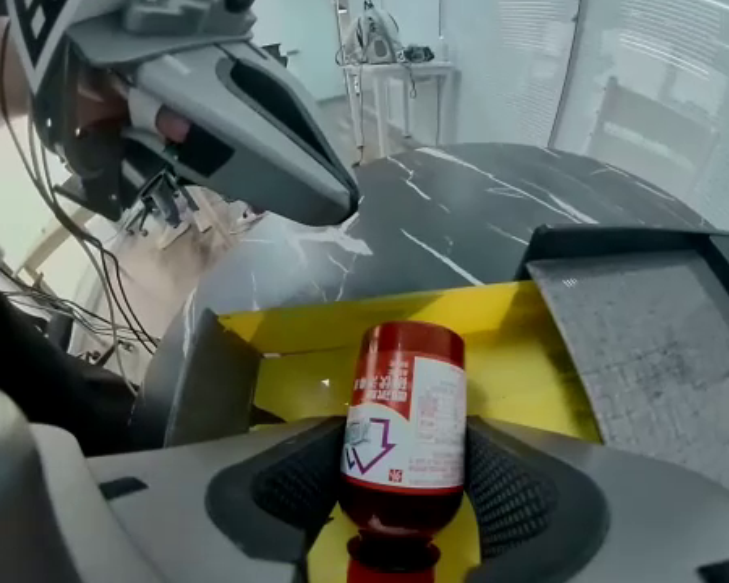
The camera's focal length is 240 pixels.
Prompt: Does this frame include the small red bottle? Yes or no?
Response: yes

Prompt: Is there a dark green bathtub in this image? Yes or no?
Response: no

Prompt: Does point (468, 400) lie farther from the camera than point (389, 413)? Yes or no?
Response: yes

